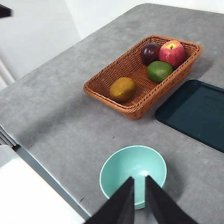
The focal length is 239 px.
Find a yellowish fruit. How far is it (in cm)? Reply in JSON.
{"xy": [122, 89], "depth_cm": 59.2}
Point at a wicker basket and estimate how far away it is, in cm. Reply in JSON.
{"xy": [123, 74], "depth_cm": 67.8}
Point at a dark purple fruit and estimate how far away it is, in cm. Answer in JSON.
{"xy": [151, 53], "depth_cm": 64.9}
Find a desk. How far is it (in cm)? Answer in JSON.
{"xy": [60, 127], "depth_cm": 61.5}
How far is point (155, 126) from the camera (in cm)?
55.5
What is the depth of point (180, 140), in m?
0.512
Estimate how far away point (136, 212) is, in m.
0.426
